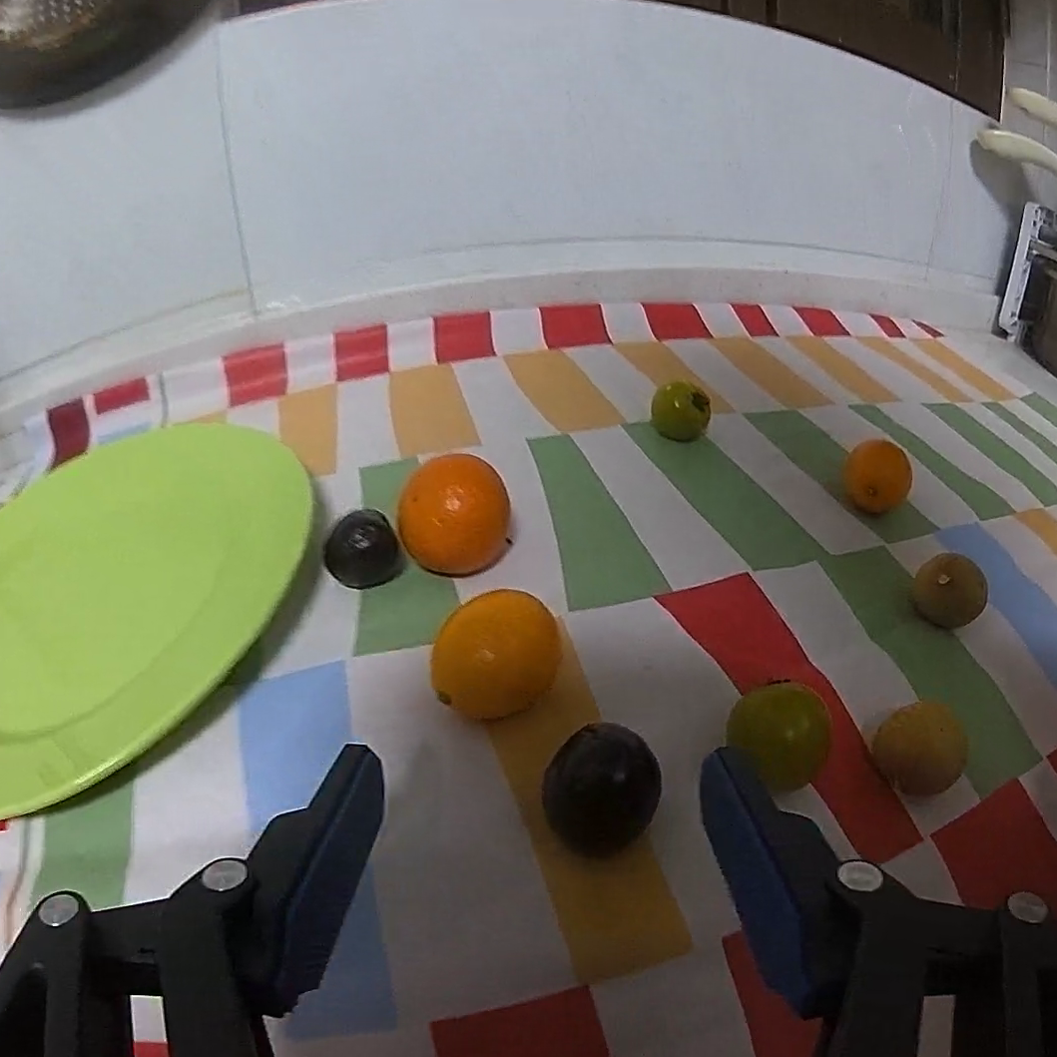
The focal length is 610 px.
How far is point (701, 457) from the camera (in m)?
0.27
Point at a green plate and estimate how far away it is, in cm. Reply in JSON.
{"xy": [101, 603], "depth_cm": 19.8}
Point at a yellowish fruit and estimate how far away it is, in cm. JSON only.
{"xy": [922, 748], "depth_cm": 13.4}
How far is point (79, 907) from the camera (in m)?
0.06
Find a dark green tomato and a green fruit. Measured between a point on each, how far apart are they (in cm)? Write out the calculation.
Dark green tomato: at (600, 784), depth ≈ 12.9 cm
Green fruit: at (778, 725), depth ≈ 13.9 cm
Offset across the image ≈ 4.6 cm
Depth offset = 13.9 - 12.9 = 1.0 cm
Straight-line distance = √(offset across the image² + depth offset²) = √(4.6² + 1.0²) = 4.7 cm
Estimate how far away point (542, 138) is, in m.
0.31
